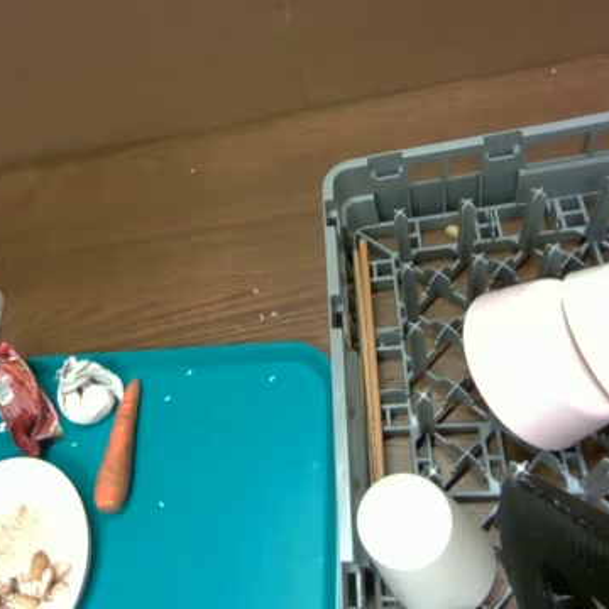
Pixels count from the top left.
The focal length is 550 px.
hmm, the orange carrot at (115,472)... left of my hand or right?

left

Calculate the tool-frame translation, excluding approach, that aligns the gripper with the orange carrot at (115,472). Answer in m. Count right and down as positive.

[-0.115, 0.275]

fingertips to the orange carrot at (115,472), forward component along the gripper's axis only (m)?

0.314

